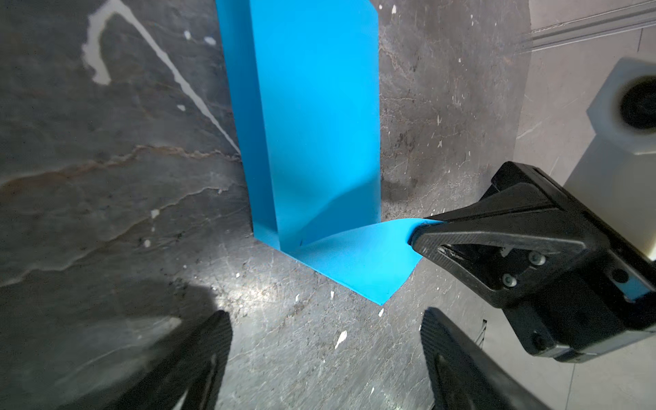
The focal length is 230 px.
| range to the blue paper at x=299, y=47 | 89 mm |
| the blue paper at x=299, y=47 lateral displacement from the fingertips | 9 mm to the left |
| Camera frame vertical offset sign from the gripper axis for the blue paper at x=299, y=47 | up |
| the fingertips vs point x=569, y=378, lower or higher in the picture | higher |
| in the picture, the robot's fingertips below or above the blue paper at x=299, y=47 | below |
